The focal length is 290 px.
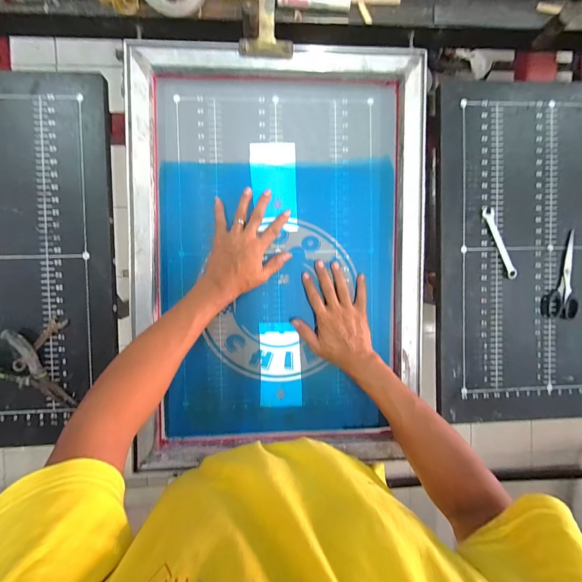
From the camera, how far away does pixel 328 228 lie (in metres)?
0.494

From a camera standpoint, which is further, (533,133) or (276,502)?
(533,133)

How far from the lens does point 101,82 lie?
43.9 centimetres

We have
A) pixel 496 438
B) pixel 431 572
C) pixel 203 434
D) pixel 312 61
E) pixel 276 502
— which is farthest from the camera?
pixel 496 438

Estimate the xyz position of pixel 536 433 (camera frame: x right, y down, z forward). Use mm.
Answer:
(1238, 713, 1591)

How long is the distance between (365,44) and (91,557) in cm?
71.8

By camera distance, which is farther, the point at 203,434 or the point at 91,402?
the point at 203,434

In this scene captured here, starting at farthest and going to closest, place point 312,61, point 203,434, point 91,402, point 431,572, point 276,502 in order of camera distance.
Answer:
1. point 203,434
2. point 312,61
3. point 91,402
4. point 276,502
5. point 431,572

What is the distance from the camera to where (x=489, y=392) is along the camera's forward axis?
55.4cm

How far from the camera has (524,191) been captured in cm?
53.5

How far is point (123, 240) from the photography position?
0.476 metres

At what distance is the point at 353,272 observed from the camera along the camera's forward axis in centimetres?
50.7

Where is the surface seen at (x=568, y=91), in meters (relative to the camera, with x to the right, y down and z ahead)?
(0.491, -0.357, 0.521)

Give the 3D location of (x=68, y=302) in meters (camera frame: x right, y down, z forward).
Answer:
(-0.366, 0.017, 0.468)

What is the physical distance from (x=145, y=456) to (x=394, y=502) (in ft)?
1.233

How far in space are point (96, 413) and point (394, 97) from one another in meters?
0.626

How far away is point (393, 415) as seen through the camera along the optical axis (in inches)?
17.08

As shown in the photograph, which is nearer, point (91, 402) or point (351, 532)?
point (351, 532)

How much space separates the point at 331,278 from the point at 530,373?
40.8cm

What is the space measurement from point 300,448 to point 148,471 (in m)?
0.279

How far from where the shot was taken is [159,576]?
0.709 ft

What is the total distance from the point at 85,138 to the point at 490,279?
0.724 m

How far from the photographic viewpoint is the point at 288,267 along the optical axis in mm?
492
